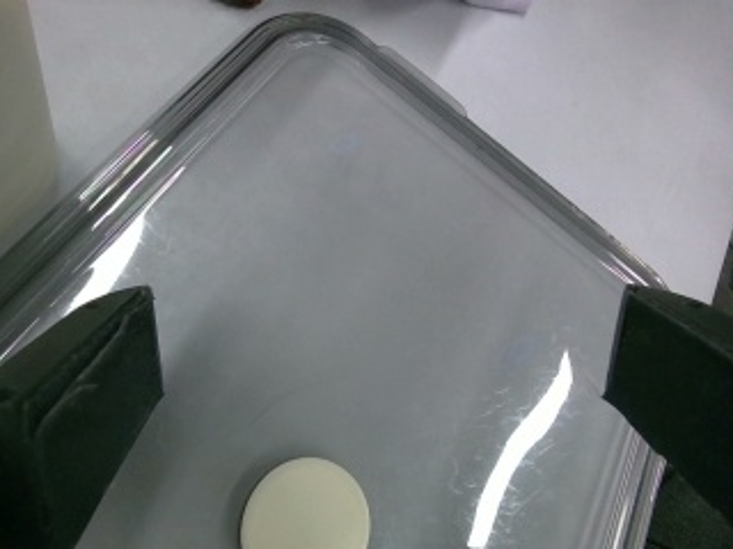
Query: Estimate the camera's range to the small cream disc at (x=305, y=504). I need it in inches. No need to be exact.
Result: 5
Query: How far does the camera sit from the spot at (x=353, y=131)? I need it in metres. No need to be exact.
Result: 0.18
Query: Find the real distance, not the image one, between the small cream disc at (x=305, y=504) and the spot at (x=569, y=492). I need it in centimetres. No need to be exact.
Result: 9
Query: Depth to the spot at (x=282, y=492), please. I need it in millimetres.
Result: 129
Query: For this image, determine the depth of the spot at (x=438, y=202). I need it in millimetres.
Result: 182
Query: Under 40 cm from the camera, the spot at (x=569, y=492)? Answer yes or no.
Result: yes
